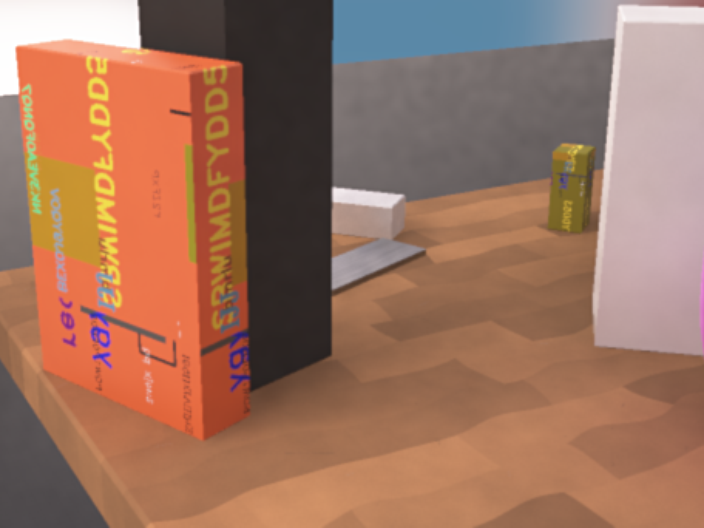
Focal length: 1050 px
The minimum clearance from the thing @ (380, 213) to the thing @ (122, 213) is 217 millimetres.
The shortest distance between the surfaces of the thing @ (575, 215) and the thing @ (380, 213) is 96 millimetres.
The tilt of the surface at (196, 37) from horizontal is 90 deg.
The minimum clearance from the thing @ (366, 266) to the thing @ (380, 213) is 7 millimetres.
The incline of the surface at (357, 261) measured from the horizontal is 0 deg.
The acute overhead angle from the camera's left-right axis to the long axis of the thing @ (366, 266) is 51 deg.
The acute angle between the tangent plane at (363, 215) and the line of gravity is 0 deg.
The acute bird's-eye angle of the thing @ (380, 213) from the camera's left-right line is 19 deg.
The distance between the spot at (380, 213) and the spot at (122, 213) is 273 millimetres.
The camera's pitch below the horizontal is 20 deg.
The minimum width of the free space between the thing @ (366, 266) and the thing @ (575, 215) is 101 millimetres.
